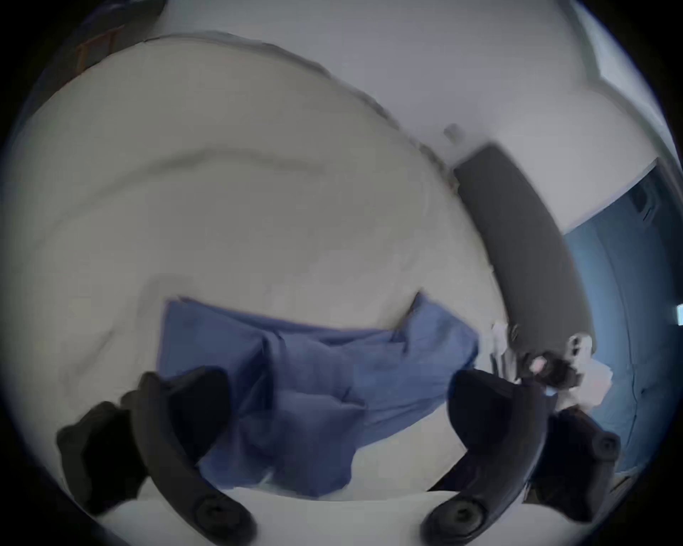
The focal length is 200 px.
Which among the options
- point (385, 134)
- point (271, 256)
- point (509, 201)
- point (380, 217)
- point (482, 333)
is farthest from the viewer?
point (509, 201)

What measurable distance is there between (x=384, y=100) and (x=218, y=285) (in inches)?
50.20

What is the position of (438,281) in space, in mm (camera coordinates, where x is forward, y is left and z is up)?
(435, -223, -17)

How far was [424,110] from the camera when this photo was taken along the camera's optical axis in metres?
0.890

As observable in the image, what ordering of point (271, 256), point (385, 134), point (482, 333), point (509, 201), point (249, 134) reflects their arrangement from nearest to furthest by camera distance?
point (271, 256)
point (249, 134)
point (482, 333)
point (385, 134)
point (509, 201)

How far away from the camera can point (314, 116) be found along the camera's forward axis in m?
0.386

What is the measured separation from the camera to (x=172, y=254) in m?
0.130

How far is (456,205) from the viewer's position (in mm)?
1132

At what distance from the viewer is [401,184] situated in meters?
0.540

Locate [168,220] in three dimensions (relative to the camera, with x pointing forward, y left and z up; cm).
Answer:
(13.4, 15.5, 4.8)

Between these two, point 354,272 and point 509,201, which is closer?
point 354,272

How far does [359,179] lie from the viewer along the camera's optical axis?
37.8 centimetres

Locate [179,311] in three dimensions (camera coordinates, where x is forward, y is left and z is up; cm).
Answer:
(12.3, 12.6, -2.9)

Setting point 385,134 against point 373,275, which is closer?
point 373,275

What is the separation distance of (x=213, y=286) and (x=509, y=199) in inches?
58.94

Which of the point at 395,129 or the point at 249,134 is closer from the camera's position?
the point at 249,134

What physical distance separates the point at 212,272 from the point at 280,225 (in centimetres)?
9.3

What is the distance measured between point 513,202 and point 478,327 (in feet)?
3.197

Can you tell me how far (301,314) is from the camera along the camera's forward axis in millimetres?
192

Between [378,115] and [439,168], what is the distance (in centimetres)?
65.0

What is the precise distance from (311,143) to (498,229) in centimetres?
122.0

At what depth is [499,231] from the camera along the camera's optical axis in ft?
3.205

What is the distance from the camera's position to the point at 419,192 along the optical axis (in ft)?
2.071
